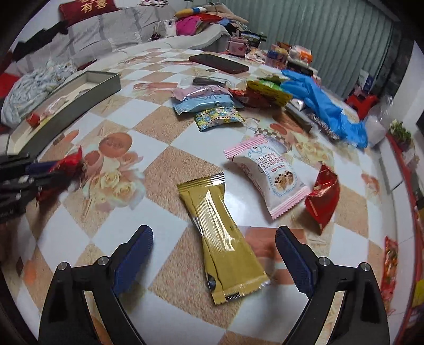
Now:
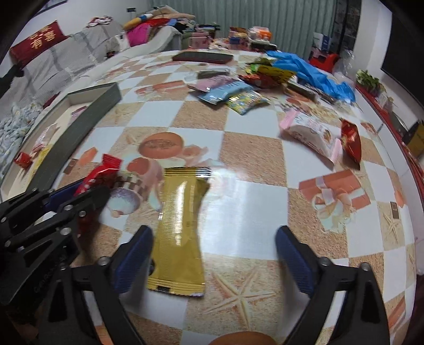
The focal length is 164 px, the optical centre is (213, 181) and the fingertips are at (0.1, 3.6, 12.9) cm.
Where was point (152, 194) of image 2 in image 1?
[87, 184]
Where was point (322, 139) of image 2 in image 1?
[268, 183]
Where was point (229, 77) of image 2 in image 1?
[218, 88]
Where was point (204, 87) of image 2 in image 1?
[182, 95]
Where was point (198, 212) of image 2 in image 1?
[102, 210]
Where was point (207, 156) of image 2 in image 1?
[136, 166]
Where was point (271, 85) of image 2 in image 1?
[262, 105]
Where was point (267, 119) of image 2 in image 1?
[225, 141]
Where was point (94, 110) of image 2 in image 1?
[91, 96]
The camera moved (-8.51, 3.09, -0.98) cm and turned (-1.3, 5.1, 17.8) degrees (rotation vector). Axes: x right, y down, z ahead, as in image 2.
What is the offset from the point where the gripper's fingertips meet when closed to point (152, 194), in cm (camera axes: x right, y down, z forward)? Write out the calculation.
In image 1: (87, 184)
Lens distortion: too large to triangulate
Estimated depth ≈ 13.3 cm
Right of the camera ≈ -5.3 cm
Down from the camera ≈ 1.1 cm
Offset = (right, down, depth) - fingertips = (-5.3, 1.1, 13.3) - (0.1, 3.6, 12.9) = (-5.4, -2.5, 0.4) cm
Between the fingers? no
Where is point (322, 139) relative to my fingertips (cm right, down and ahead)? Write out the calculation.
In image 1: (268, 183)
Lens distortion: too large to triangulate
Estimated depth ≈ 14.4 cm
Right of the camera ≈ 11.7 cm
Down from the camera ≈ -4.5 cm
Offset = (right, down, depth) - fingertips = (11.7, -4.5, 14.4) - (0.1, 3.6, 12.9) = (11.6, -8.1, 1.5) cm
Between the fingers? no
